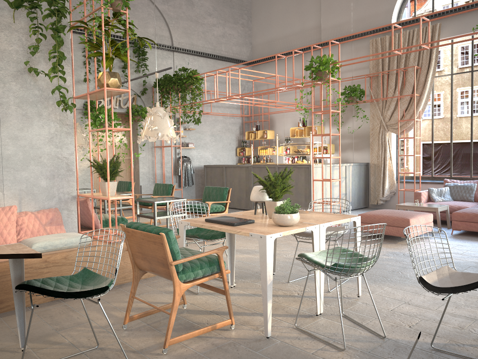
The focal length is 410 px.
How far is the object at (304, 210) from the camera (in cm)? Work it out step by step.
Edges: (298, 212), (312, 211)
Real size ≈ 16.0 cm
Apparent size = √((312 − 298)² + (212 − 211)²) = 14 px
Distance from the camera = focal length × real size ÷ apparent size = 410 × 16.0 ÷ 14 = 468.6 cm
